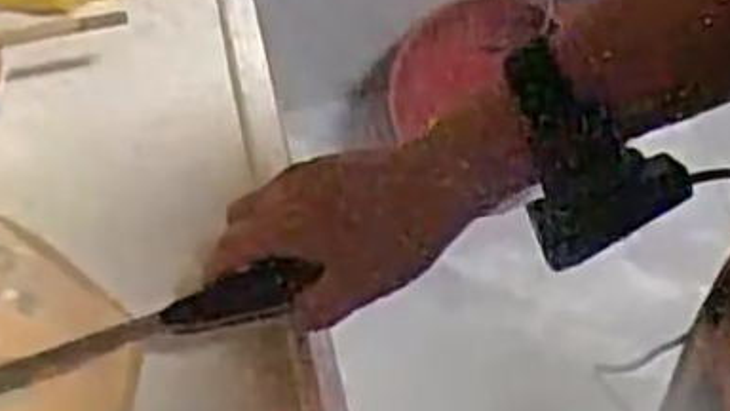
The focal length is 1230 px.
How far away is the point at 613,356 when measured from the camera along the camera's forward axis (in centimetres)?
139.0

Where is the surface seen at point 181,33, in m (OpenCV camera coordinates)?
(-0.111, -0.105, 0.745)

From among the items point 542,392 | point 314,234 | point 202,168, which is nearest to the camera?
point 314,234

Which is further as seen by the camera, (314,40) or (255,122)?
(314,40)

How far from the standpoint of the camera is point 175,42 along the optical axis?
742 mm

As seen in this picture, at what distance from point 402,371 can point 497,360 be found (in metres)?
0.109

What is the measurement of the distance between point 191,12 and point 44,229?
164 millimetres

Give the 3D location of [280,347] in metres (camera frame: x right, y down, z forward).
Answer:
(-0.040, 0.068, 0.592)

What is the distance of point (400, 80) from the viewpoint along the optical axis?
158.3cm

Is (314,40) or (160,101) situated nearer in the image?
(160,101)

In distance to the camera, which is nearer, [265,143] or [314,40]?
[265,143]

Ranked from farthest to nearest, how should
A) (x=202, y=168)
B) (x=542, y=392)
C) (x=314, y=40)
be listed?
(x=314, y=40) > (x=542, y=392) > (x=202, y=168)

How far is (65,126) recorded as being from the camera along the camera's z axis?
71.7 cm

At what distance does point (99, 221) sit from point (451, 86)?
0.945 metres

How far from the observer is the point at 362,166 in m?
0.556

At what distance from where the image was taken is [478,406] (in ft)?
4.596

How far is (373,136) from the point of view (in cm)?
160.0

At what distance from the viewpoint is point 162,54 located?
0.736m

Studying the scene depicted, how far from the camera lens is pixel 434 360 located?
138.1 centimetres

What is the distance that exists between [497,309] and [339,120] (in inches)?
14.16

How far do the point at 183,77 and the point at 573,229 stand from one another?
285 millimetres

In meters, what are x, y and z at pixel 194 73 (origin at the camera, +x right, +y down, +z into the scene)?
(-0.100, -0.078, 0.726)

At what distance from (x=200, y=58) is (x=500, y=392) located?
2.550 ft
